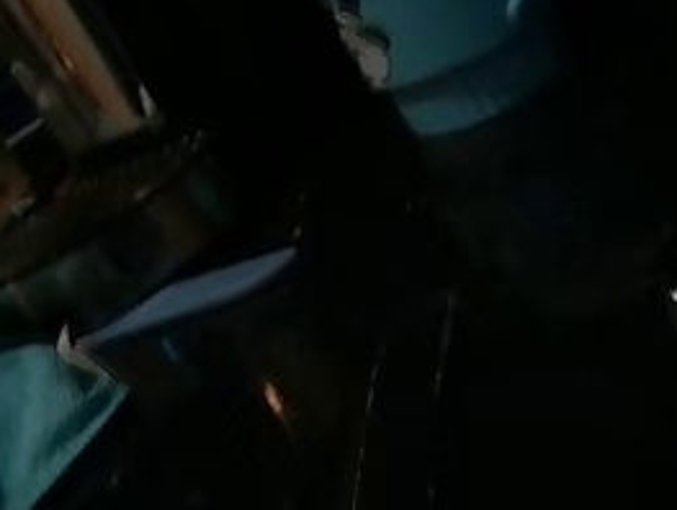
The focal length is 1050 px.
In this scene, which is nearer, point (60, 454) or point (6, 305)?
point (60, 454)

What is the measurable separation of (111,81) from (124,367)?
0.527 feet

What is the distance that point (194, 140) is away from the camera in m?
0.458

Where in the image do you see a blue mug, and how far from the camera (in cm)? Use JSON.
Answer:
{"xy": [446, 9], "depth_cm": 37.0}

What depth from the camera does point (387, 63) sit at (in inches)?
15.37

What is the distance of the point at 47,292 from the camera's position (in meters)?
0.435

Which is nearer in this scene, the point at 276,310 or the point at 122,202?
the point at 276,310

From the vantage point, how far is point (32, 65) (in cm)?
49.0

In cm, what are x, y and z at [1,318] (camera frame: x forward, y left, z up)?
(44.0, 13.2, -2.4)

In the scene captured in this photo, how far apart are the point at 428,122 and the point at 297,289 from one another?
9.4cm

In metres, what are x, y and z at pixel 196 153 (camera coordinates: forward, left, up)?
(0.446, 0.058, 0.043)

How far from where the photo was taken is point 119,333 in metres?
0.404

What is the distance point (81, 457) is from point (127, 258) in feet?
0.388

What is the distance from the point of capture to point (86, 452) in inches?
13.01

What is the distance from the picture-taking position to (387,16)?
0.377 m

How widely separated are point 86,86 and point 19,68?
3.4 cm

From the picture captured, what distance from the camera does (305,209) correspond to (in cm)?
41.7
